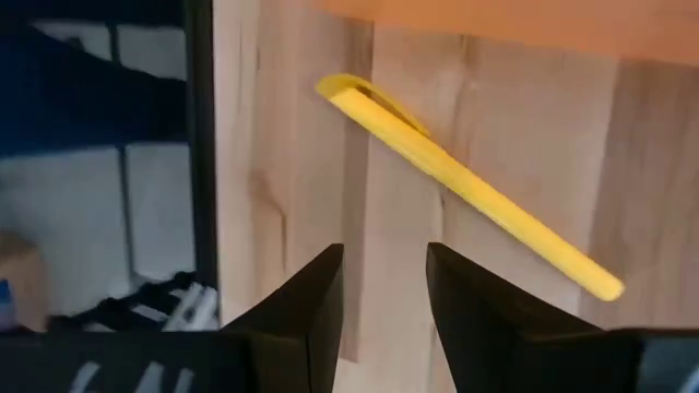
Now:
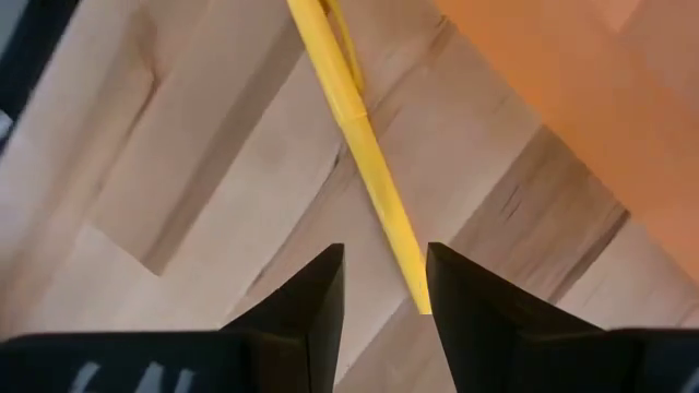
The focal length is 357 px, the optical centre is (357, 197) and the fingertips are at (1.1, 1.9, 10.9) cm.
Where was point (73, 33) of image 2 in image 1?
[222, 214]
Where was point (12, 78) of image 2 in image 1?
[204, 263]
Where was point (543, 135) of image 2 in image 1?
[629, 66]
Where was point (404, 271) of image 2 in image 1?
[561, 267]
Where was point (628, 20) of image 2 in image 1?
out of view
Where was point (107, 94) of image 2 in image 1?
[259, 245]
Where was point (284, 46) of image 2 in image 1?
[354, 139]
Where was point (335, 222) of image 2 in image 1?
[470, 252]
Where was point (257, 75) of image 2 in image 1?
[346, 173]
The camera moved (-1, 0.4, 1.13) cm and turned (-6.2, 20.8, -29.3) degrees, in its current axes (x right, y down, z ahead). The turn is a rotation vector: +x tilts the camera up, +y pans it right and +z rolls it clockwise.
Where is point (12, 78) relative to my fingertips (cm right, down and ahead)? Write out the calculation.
Same point in image 1: (204, 263)
Lens distortion: small, but the point shifts too little to triangulate reliably
Estimated depth ≈ 15.8 cm
Right of the camera ≈ -15.5 cm
Down from the camera ≈ -5.4 cm
Offset = (right, down, depth) - fingertips = (-15.5, -5.4, 15.8) - (1.1, 1.9, 10.9) = (-16.6, -7.3, 4.9) cm
Between the fingers? no
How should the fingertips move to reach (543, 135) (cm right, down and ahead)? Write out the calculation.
Same point in image 1: (629, 66)
Lens distortion: small
Corrected for the turn = (629, 66) rotated by (6.2, -20.8, 29.3) degrees = (501, 150)
Shift in x = 501 - 543 = -42 px
Pixels from centre = 501 - 357 = 144 px
Depth = (focal length · move right - pixels from centre · move ahead) / shift = (357 · (-1) - 144 · 1.13) / (-42) = (-357 - 162.72) / (-42) = -519.72 / (-42) = 12.4 cm
Right of the camera = (x - centre x) · depth / focal length = (543 - 357) · 12.4 / 357 = 6.5 cm
Down from the camera = (y - centre y) · depth / focal length = (135 - 197) · 12.4 / 357 = -2.2 cm
Offset = (right, down, depth) - fingertips = (6.5, -2.2, 12.4) - (1.1, 1.9, 10.9) = (5.4, -4.1, 1.5) cm
Between the fingers? no
